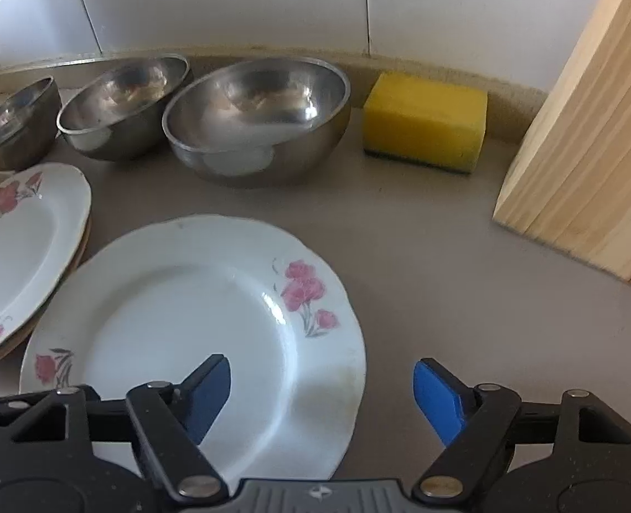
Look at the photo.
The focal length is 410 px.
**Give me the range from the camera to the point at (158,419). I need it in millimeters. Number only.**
75

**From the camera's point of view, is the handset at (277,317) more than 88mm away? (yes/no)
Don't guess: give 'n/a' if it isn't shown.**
n/a

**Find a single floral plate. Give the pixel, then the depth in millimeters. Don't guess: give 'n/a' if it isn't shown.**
(200,327), 191mm

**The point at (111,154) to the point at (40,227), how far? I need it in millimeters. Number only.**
75

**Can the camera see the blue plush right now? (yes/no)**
No

